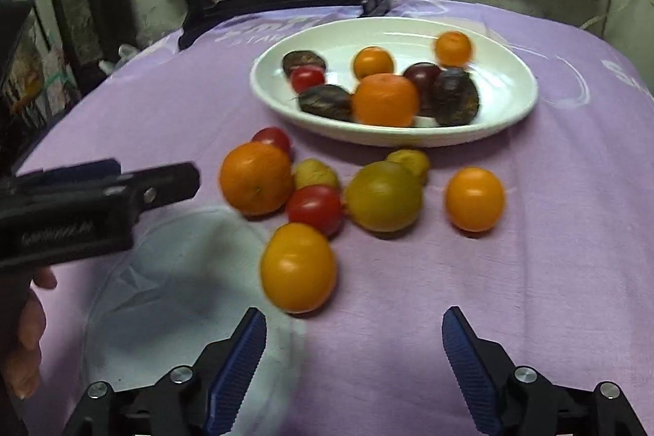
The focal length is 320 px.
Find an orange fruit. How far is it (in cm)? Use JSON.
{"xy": [255, 179], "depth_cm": 16.4}
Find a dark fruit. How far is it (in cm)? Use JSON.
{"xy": [454, 96], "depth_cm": 19.1}
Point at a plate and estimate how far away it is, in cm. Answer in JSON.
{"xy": [505, 80], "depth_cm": 25.1}
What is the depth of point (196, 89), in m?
0.307
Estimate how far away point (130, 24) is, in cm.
100.6
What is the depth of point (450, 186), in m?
0.164
